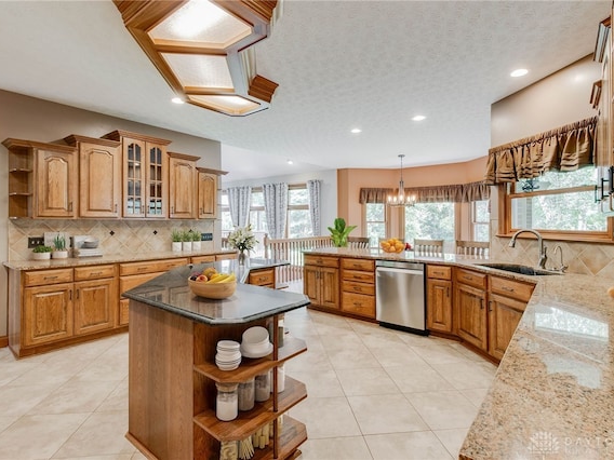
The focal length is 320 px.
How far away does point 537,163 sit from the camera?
10.3 ft

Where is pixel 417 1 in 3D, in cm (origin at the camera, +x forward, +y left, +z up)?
(209, -71, 146)

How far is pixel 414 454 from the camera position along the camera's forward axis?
1.94 meters

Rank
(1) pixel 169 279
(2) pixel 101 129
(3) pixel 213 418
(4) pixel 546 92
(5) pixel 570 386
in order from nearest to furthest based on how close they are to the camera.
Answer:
(5) pixel 570 386
(3) pixel 213 418
(1) pixel 169 279
(4) pixel 546 92
(2) pixel 101 129

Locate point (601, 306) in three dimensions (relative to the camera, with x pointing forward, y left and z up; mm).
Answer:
(1817, -1622, -420)

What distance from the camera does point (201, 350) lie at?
5.13 feet

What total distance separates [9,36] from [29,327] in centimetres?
260

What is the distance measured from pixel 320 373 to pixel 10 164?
3.97 m

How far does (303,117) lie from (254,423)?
145 inches

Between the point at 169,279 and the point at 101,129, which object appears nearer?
the point at 169,279

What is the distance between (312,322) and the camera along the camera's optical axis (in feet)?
14.8

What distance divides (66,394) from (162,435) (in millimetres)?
1440

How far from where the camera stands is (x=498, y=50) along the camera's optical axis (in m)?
2.67

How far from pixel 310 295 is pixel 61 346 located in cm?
316

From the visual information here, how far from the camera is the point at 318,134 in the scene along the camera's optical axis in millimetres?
5137

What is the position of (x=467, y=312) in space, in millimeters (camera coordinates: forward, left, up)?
(3562, -1744, -900)

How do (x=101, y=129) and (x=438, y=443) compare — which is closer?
(x=438, y=443)

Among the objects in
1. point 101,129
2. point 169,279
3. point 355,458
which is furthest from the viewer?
point 101,129

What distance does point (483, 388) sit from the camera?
8.93 feet

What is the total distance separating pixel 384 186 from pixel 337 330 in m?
5.08

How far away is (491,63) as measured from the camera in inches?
113

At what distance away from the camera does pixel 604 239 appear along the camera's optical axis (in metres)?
2.72
